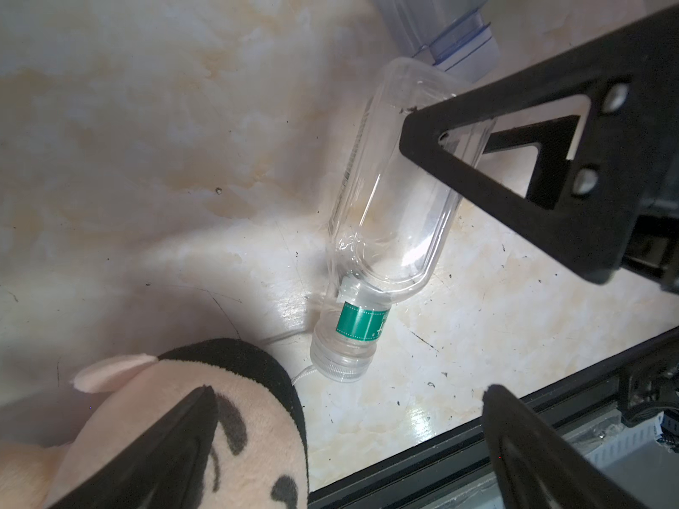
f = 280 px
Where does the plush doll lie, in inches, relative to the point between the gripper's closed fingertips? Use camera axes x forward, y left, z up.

1.1, 1.5, -1.6

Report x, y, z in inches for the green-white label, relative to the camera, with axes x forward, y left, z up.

5.9, -0.3, -1.6

